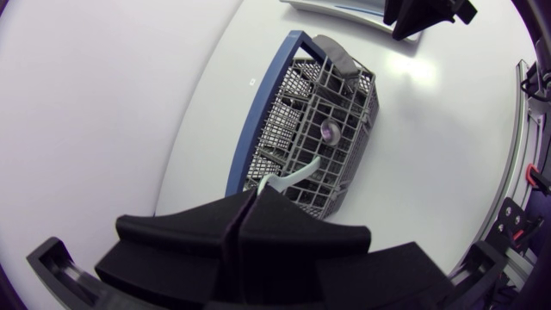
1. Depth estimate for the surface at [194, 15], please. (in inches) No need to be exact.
21 in, roughly.
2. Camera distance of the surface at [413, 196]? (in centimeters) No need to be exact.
Around 25 cm.
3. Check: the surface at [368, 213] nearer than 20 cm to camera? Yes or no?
No
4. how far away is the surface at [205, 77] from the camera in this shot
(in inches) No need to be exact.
Around 25 in.
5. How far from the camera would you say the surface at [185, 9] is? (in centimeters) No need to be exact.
50 cm from the camera.
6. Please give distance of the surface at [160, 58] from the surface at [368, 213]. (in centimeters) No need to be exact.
Roughly 70 cm.
